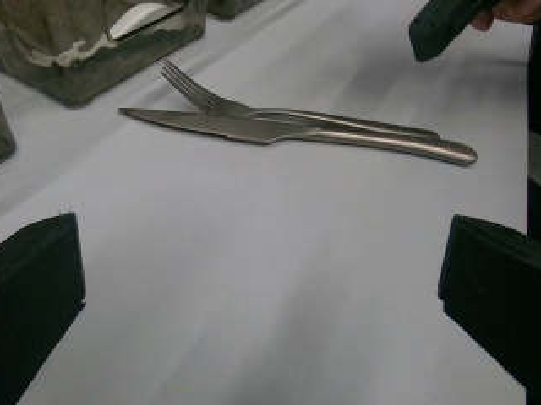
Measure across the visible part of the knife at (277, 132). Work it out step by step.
Real span ≈ 22.0 cm
Opposite edges: (133, 117), (476, 153)
Span in the image = √((476 − 133)² + (153 − 117)²) = 345 px
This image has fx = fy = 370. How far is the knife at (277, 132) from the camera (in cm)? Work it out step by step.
Depth = focal length × real span ÷ span in the image = 370 × 22.0 ÷ 345 = 23.6 cm
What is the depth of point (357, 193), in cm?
21.1
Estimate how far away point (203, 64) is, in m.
0.285
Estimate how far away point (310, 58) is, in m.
0.311
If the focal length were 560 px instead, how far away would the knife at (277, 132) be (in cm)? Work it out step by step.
Depth = focal length × real span ÷ span in the image = 560 × 22.0 ÷ 345 = 35.7 cm
